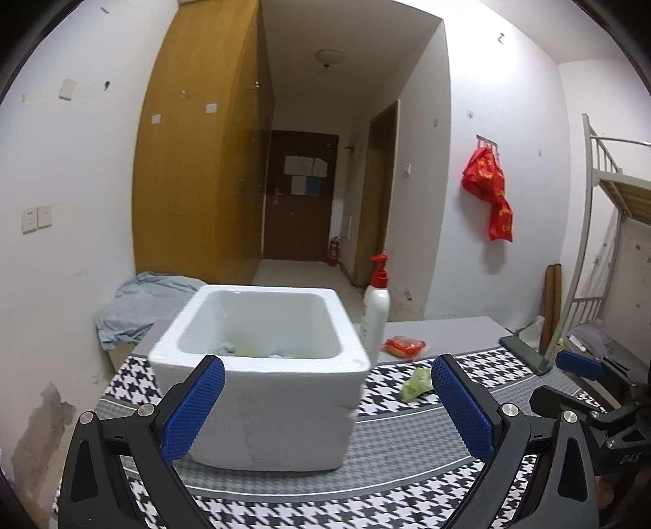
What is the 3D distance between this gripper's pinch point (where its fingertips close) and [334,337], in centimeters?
10.9

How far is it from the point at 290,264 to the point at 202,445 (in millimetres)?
3641

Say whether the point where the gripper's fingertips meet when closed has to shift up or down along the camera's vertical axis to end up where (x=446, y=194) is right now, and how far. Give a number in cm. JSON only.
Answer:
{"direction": "up", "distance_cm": 55.6}

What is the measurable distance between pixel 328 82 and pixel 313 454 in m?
3.495

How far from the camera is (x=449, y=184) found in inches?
49.86

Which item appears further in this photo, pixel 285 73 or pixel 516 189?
pixel 285 73

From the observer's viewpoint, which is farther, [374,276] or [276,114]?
[276,114]

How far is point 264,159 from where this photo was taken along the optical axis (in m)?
3.047

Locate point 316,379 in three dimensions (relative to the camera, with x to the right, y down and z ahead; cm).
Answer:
(-0.8, 7.2, 17.7)

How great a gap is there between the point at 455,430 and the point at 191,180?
4.913 ft

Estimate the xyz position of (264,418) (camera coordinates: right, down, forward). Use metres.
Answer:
(-0.053, 0.114, 0.184)

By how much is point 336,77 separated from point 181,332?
325.1 centimetres

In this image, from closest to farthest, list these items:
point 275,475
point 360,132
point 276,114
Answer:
point 275,475 < point 360,132 < point 276,114

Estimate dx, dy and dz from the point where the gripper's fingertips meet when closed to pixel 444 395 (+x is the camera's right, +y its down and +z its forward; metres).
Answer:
(0.052, 0.015, -0.036)

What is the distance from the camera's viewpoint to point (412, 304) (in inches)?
67.01

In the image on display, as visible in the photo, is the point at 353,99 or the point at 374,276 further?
the point at 353,99

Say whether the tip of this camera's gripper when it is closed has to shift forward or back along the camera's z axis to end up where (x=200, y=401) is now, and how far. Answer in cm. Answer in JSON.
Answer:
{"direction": "back", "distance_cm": 4.8}

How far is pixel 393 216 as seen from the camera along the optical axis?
2.021 m

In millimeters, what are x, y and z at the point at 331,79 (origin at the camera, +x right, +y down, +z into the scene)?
(48, -2498, 2328)

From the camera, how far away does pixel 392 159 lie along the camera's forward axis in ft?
6.854

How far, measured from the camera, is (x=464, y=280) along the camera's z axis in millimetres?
1496

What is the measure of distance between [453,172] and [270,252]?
3143 millimetres

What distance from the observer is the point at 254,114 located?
1.830 m

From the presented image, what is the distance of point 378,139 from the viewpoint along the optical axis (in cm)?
250.4

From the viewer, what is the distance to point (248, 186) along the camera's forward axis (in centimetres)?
217.6

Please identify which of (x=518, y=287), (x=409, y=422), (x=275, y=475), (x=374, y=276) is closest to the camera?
(x=275, y=475)

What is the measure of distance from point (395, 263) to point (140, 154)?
6.602 feet
